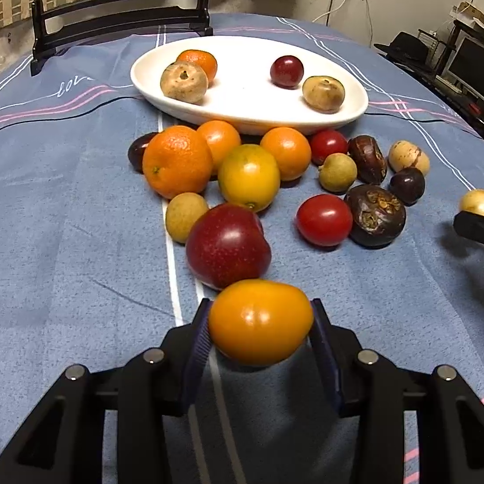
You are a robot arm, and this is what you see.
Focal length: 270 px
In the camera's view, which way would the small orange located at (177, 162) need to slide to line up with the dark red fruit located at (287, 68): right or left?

Right

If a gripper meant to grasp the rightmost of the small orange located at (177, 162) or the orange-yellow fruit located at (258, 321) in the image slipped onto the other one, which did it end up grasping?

The small orange

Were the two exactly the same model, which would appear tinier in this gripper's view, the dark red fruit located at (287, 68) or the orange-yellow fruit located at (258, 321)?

The dark red fruit

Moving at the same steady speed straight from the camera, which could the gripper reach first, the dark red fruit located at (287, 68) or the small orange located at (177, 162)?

The small orange

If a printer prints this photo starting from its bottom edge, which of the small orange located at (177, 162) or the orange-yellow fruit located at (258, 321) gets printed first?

The orange-yellow fruit

